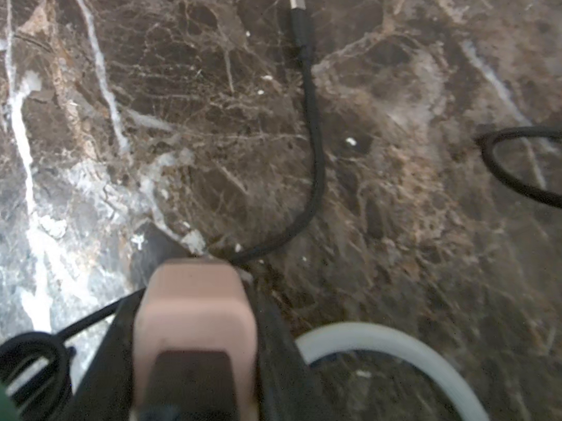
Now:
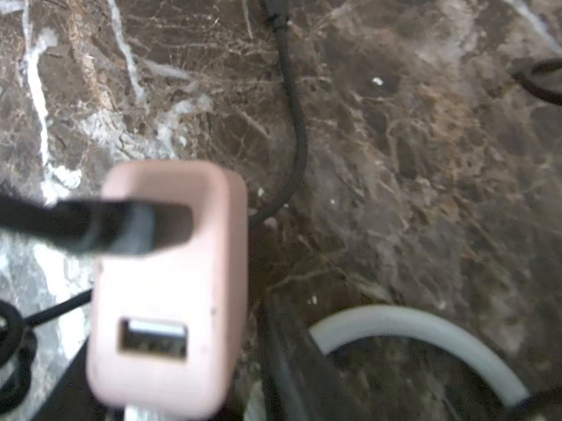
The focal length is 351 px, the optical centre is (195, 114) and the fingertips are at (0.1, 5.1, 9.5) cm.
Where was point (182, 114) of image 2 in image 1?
[164, 167]
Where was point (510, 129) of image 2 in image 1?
[470, 194]
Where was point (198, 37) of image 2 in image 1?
[181, 88]
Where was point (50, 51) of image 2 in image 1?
[34, 95]
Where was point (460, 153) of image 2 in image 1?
[423, 216]
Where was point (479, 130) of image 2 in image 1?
[442, 194]
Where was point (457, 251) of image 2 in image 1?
[416, 310]
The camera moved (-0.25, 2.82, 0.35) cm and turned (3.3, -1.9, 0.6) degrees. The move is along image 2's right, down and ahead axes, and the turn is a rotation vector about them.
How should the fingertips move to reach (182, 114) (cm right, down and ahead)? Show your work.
Match in image 1: (164, 167)
Lens distortion: small
Without the rotation = (164, 167) rotated by (-3.3, 1.9, -0.6) degrees = (176, 188)
Shift in y = 188 - 114 = 74 px
Pixels from centre = 188 - 114 = 74 px
Depth = (focal length · move down - pixels from centre · move ahead) / shift = (351 · 2.82 - 74 · 0.35) / 74 = (989.82 - 25.9) / 74 = 963.92 / 74 = 13.0 cm
Right of the camera = (x - centre x) · depth / focal length = (182 - 195) · 13.0 / 351 = -0.5 cm
Down from the camera = (y - centre y) · depth / focal length = (114 - 114) · 13.0 / 351 = 0.0 cm
From the fingertips = (right, down, depth) - fingertips = (-0.5, 0.0, 13.0) - (0.1, 5.1, 9.5) = (-0.6, -5.1, 3.5) cm
Between the fingers? no
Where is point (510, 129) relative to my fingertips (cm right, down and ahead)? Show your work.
Match in image 1: (470, 194)
Lens distortion: small
Without the rotation = (470, 194) rotated by (-3.3, 1.9, -0.6) degrees = (495, 215)
Shift in y = 215 - 129 = 86 px
Pixels from centre = 215 - 114 = 101 px
Depth = (focal length · move down - pixels from centre · move ahead) / shift = (351 · 2.82 - 101 · 0.35) / 86 = (989.82 - 35.35) / 86 = 954.47 / 86 = 11.1 cm
Right of the camera = (x - centre x) · depth / focal length = (510 - 195) · 11.1 / 351 = 10.0 cm
Down from the camera = (y - centre y) · depth / focal length = (129 - 114) · 11.1 / 351 = 0.5 cm
From the fingertips = (right, down, depth) - fingertips = (10.0, 0.5, 11.1) - (0.1, 5.1, 9.5) = (9.9, -4.6, 1.6) cm
Between the fingers? no
